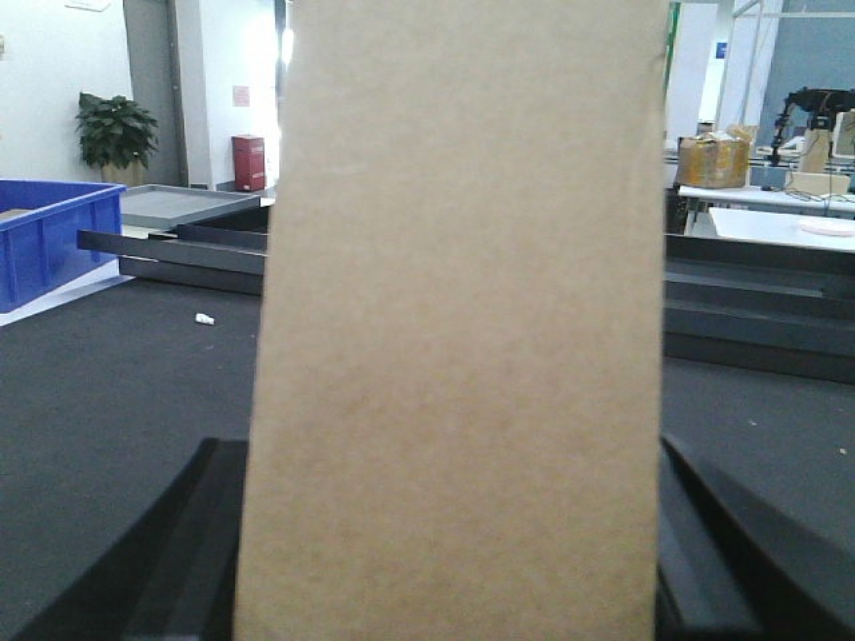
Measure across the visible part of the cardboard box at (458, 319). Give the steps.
Real size ≈ 5.2 cm
Edge pixels: (262, 316), (661, 324)
Size in pixels = √((661 - 262)² + (324 - 316)²) = 399 px
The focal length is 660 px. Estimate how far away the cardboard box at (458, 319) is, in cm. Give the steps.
Distance = focal length × real size / size in pixels = 660 × 5.2 / 399 = 8.6 cm
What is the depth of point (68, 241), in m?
1.182
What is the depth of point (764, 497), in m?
0.654
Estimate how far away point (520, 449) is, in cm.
8.4
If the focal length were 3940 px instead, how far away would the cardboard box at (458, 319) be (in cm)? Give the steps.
Distance = focal length × real size / size in pixels = 3940 × 5.2 / 399 = 51.3 cm
